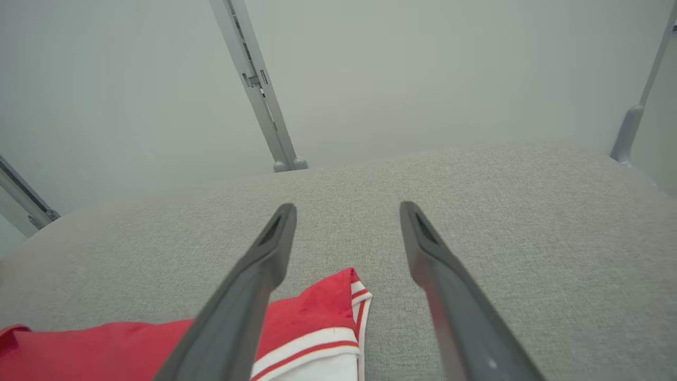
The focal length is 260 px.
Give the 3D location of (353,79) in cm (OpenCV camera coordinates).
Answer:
(3.8, -28.5, 67.5)

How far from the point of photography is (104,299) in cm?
29.1

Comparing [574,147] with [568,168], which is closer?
[568,168]

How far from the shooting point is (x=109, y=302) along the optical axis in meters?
0.28

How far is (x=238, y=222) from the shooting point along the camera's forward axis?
0.36m

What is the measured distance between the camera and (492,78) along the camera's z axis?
0.64 m

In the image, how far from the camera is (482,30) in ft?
1.93

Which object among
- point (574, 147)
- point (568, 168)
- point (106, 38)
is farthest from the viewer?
point (106, 38)

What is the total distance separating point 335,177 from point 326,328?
26.3 centimetres

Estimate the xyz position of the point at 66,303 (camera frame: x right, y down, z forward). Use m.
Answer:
(-0.330, 0.138, 0.300)

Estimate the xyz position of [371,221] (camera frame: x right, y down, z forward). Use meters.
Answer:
(0.038, 0.038, 0.305)

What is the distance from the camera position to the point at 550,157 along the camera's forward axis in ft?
1.16

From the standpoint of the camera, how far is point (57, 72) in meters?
0.72

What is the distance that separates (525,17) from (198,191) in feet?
2.57

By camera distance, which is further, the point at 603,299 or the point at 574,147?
the point at 574,147

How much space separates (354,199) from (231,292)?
28.5cm

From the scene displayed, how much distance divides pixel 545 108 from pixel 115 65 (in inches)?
46.06

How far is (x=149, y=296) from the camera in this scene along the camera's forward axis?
0.917 ft

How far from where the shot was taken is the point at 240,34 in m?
0.65

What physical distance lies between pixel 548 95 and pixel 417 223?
79.6cm

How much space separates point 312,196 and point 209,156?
612 millimetres

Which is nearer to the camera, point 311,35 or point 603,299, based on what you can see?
point 603,299

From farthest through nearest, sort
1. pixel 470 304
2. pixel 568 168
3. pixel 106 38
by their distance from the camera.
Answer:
pixel 106 38 → pixel 568 168 → pixel 470 304
